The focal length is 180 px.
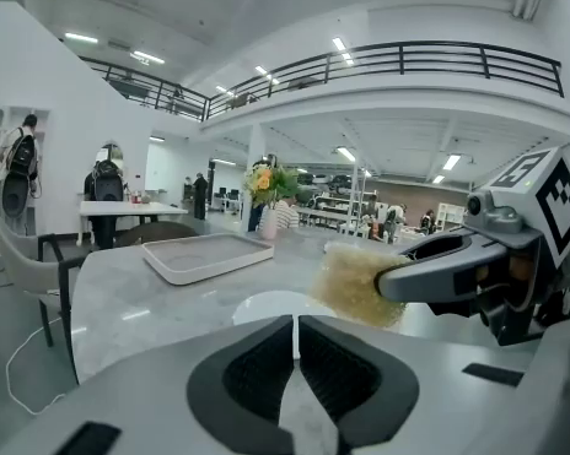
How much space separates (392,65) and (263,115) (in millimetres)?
2561

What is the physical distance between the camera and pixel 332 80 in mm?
2738

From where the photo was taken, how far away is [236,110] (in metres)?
3.853

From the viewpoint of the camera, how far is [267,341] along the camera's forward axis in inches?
3.25

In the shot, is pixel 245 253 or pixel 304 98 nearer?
pixel 245 253

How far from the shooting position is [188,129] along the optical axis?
181.06 inches

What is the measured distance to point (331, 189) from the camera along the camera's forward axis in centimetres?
282.9

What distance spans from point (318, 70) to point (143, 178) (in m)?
3.746

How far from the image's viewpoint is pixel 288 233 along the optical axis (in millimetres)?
918

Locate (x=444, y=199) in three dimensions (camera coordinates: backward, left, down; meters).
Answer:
(-4.544, -4.835, -0.867)

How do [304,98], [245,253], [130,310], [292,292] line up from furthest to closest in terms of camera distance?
1. [304,98]
2. [245,253]
3. [292,292]
4. [130,310]

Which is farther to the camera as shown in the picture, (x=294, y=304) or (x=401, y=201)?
(x=401, y=201)

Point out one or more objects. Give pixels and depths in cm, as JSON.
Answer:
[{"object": "scrubber", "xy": [351, 281], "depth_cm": 14.5}, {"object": "plate", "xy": [265, 304], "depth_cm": 29.7}]

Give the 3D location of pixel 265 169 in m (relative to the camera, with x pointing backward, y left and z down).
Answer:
(-0.667, 0.071, -0.213)

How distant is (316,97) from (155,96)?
13.666 ft

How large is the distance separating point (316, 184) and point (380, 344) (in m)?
3.100

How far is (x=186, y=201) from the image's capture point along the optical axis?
17.549 ft

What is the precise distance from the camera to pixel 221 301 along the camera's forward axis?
0.987 ft
